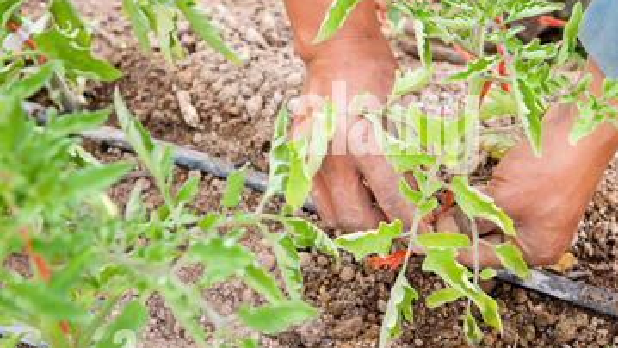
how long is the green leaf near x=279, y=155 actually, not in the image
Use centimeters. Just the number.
6.1

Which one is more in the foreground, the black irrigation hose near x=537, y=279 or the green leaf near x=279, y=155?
green leaf

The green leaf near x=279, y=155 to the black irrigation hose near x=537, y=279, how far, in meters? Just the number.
0.322

